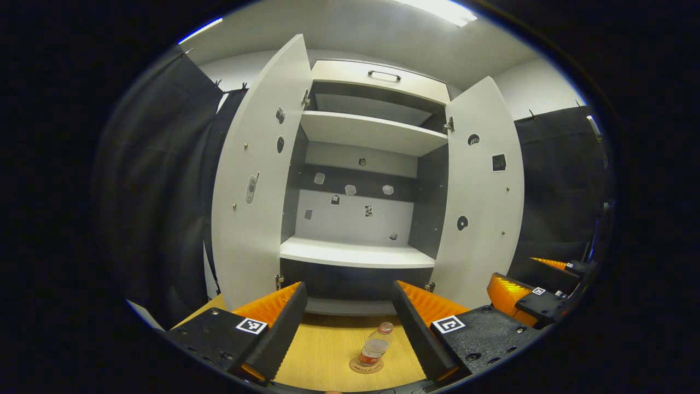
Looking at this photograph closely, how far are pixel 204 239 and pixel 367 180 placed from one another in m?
1.027

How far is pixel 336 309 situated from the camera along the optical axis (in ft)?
1.440

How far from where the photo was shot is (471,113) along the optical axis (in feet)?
1.127

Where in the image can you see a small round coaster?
[363,369]

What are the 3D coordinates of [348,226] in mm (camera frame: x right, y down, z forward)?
(-6, 130, 732)

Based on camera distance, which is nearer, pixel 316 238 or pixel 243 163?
pixel 243 163

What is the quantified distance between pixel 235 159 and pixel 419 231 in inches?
26.30

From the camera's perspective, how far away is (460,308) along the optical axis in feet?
0.255

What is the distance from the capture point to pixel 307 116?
1.546 feet

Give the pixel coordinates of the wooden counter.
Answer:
(327, 350)

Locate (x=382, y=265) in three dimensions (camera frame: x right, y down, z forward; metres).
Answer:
(0.091, 0.208, 0.446)

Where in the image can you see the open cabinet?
(359, 180)

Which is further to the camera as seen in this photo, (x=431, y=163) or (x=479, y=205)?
(x=431, y=163)

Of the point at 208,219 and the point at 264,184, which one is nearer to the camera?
the point at 264,184

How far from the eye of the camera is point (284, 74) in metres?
0.245

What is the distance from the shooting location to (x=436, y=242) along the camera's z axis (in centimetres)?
50.6

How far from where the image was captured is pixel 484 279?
0.826ft

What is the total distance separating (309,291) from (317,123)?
0.651 m

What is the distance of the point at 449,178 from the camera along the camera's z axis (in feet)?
1.530

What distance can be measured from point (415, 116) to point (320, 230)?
688 mm
